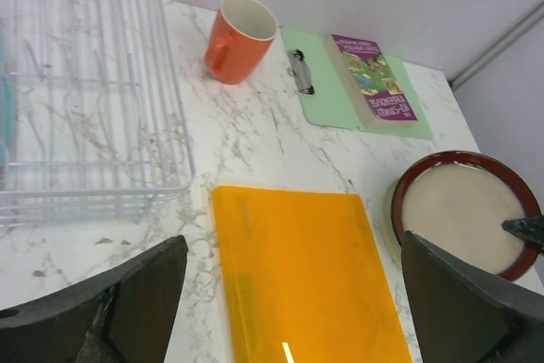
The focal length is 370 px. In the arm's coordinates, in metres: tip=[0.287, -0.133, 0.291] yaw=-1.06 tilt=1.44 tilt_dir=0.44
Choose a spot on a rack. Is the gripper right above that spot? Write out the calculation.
Rack: at (90, 139)
Going straight down, the gripper lands at: (165, 350)
Offset right in the picture ≈ -0.122 m
Offset up in the picture ≈ 0.214 m
Picture right, in the arm's axes = (cos(yaw), sin(yaw)) = (cos(-1.06), sin(-1.06)) = (0.489, -0.872)
Picture up, in the arm's axes = (-sin(yaw), cos(yaw)) = (0.872, 0.489)
Move = offset right * picture right + offset up * picture up = -0.122 * (0.489, -0.872) + 0.214 * (0.872, 0.489) = (0.127, 0.211) m
Target = tip + move = (0.287, -0.133) + (0.127, 0.211) = (0.414, 0.078) m
Length of the move = sqrt(0.127^2 + 0.211^2) = 0.246 m
Lined up (within 0.02 m)? 0.246 >= 0.02, so no
